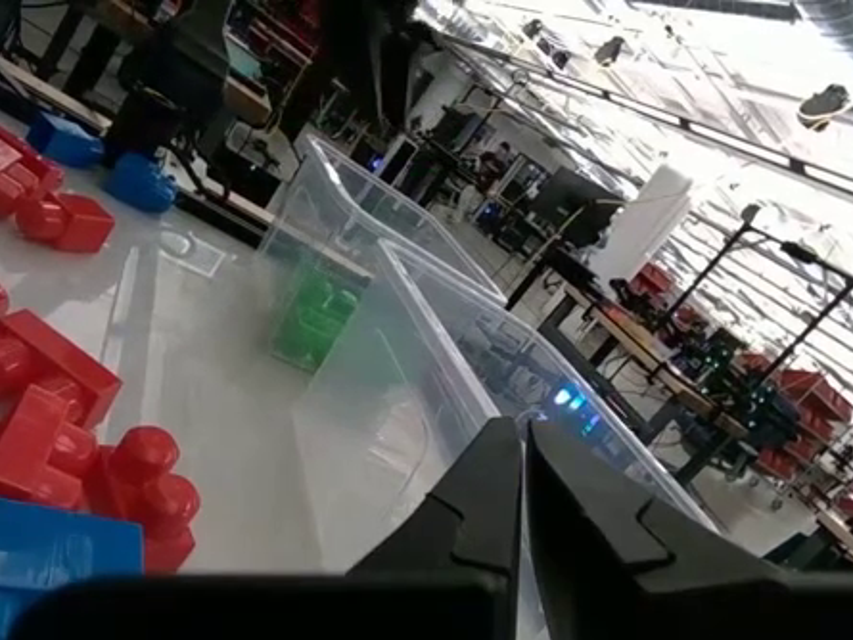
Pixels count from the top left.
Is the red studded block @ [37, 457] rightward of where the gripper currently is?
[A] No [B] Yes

[A] No

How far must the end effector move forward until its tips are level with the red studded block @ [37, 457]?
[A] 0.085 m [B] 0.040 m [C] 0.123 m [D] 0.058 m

[C] 0.123 m

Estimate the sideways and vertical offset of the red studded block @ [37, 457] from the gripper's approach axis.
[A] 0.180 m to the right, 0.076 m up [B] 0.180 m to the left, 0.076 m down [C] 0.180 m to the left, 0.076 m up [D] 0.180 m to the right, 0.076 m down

[B] 0.180 m to the left, 0.076 m down

